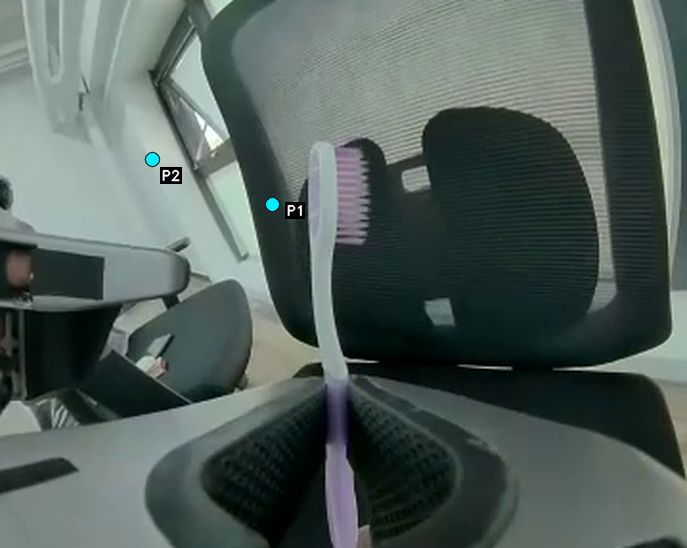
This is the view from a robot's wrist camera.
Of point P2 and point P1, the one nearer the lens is point P1.
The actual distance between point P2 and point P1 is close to two hundred seven centimetres.
